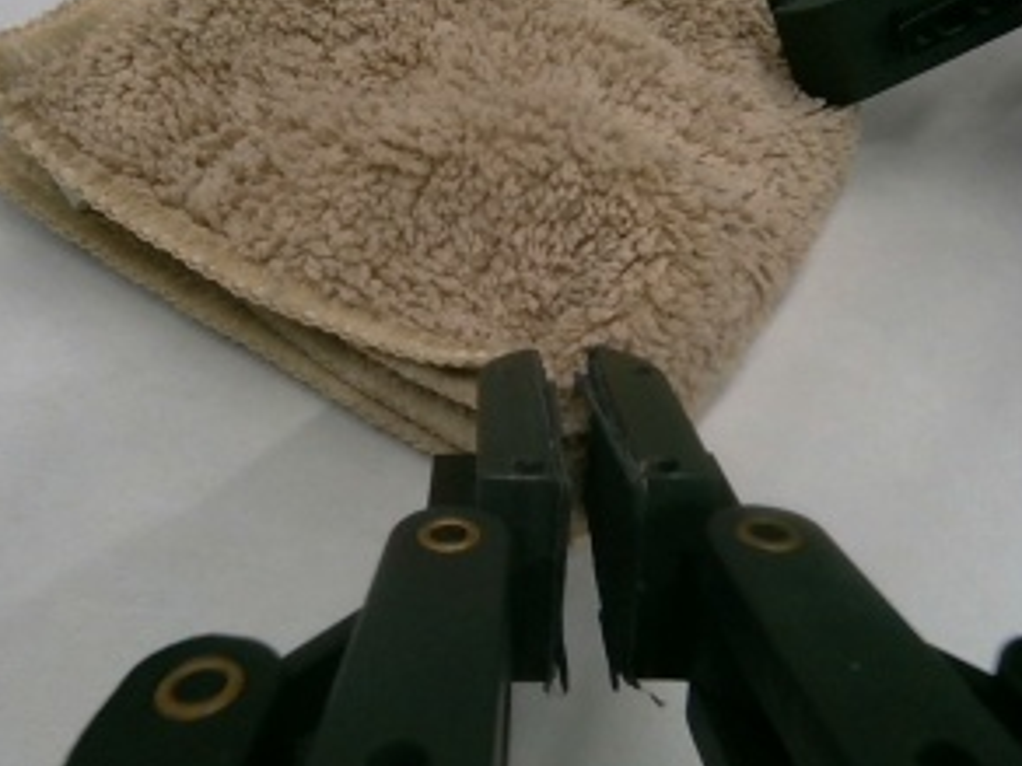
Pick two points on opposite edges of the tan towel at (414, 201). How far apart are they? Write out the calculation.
Real size ~ 14.1 cm
Opposite edges: (19, 201), (831, 201)
Apparent size = 831 - 19 = 812 px
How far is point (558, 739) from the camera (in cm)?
10.3
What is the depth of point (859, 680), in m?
0.051
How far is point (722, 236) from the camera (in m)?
0.121
